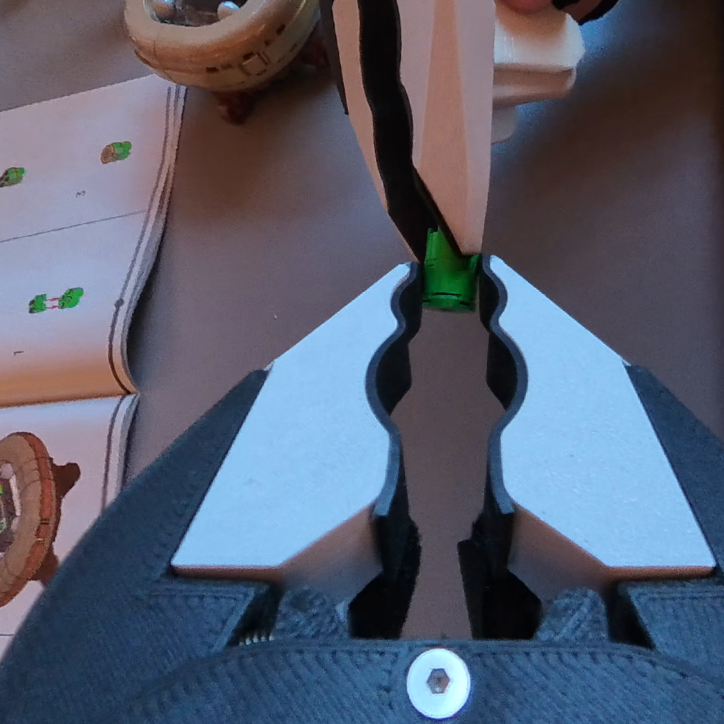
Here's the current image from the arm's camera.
| point (385, 219) depth (from camera) | 24.0 centimeters |
| estimated depth of the tan lego pot @ (226, 10) | 23.4 centimeters |
| farther item, the open instruction booklet @ (14, 263) vs point (694, 1) | The open instruction booklet @ (14, 263) |
| point (109, 407) depth estimate | 27.0 centimeters |
| depth of point (701, 593) | 5.8 centimeters |
| camera-to-point (659, 509) distance | 6.6 centimeters |
| estimated depth of point (332, 370) | 9.8 centimeters |
